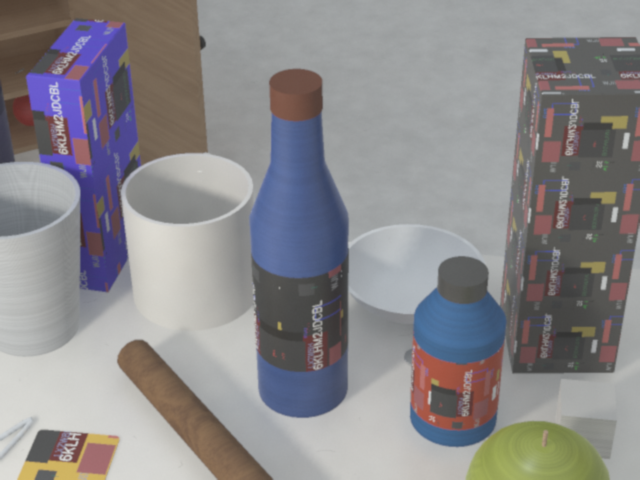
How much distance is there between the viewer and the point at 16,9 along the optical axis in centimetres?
262.4

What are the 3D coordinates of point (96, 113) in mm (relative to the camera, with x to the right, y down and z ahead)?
(-152, -86, 862)

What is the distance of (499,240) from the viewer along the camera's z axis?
242.7 centimetres

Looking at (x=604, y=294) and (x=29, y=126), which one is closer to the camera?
(x=604, y=294)

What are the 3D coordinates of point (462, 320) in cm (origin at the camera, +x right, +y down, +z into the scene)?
(8.4, 4.8, 75.1)

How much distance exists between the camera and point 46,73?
2.738ft

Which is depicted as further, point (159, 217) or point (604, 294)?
point (159, 217)

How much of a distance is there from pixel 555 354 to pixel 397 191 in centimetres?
173.0

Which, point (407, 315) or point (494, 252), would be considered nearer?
point (407, 315)

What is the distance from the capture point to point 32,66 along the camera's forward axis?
2.703 metres

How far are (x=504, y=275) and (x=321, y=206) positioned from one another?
0.656ft

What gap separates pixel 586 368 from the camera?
852mm

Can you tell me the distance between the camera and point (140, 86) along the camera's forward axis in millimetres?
2515

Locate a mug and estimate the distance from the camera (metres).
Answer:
[192, 256], 0.857 metres

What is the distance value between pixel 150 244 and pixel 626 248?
313mm

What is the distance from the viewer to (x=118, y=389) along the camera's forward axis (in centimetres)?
84.7

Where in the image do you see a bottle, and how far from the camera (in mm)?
(457, 356), 756 mm

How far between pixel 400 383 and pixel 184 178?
0.723 feet

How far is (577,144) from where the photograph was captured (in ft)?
2.453
